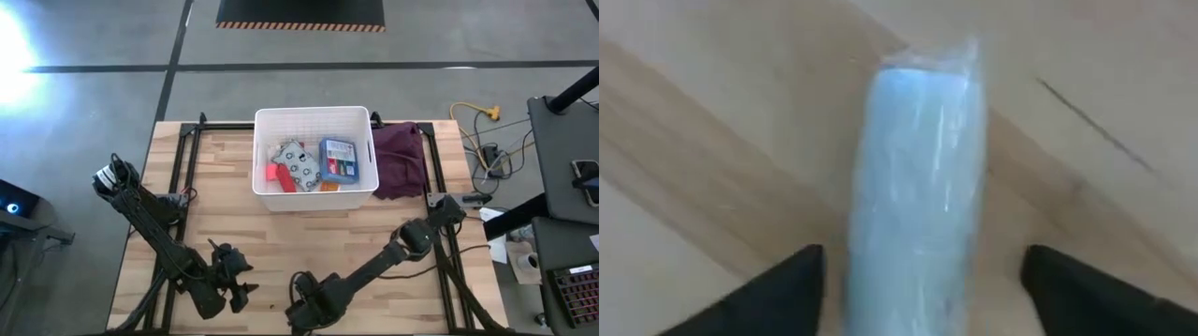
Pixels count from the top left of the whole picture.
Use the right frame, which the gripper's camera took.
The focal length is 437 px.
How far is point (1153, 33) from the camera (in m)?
0.10
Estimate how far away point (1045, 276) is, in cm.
9.9
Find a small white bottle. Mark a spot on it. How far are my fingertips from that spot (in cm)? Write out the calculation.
Where the fingertips would meet: at (939, 269), depth ≈ 10.9 cm
Small white bottle: at (914, 237), depth ≈ 8.8 cm
Ahead = object depth − fingertip depth = 8.8 − 10.9 = -2.1 cm
Right of the fingertips ≈ -0.7 cm
Down from the fingertips ≈ -1.0 cm
Straight-line distance = √(ahead² + right² + down²) = √((-2.1)² + (-0.7)² + (-1.0)²) = 2.4 cm
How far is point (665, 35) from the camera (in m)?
0.11
